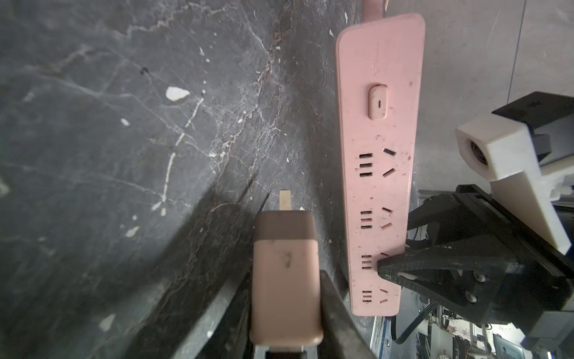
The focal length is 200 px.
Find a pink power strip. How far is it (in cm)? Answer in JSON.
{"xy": [379, 187], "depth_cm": 13.0}
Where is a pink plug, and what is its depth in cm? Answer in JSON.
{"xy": [286, 280], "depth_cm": 7.4}
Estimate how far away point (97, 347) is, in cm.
6.1
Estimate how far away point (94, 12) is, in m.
0.06
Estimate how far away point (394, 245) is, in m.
0.15
